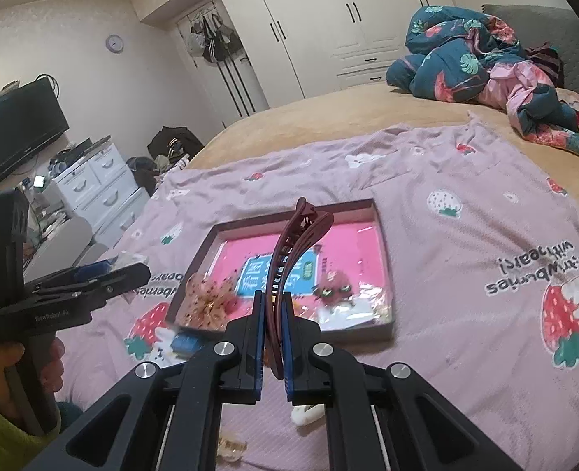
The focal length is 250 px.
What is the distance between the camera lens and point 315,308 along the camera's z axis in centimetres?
31.2

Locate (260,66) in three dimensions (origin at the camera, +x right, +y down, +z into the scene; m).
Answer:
(-0.270, -1.766, 2.198)

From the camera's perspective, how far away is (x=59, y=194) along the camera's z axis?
94.4 cm

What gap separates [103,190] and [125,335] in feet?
4.293

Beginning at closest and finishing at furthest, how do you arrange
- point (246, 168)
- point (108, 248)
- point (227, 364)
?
point (227, 364) < point (246, 168) < point (108, 248)

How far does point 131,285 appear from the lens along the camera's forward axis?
159 millimetres

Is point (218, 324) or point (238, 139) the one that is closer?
point (218, 324)

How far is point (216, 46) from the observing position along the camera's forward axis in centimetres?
243.5

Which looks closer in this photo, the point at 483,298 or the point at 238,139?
the point at 483,298

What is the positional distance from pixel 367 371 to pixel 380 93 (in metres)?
1.471

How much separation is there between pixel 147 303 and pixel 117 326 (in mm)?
80

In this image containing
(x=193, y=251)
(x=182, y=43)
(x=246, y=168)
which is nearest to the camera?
(x=193, y=251)

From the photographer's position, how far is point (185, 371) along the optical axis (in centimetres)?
6.1

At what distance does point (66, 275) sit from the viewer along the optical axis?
0.560 ft

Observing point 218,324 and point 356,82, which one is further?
point 356,82

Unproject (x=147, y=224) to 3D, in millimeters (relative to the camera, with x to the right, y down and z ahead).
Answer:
(-410, -32, 648)

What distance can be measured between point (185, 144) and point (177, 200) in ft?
5.672

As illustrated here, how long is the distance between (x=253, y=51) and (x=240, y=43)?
60.0cm

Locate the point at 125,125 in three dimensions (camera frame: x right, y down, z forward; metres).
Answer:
(-1.471, -1.006, 1.780)

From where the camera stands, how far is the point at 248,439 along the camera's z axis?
0.194 metres

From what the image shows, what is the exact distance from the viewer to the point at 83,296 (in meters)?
0.110

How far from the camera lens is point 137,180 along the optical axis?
1.524m

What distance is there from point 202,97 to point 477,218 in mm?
3561
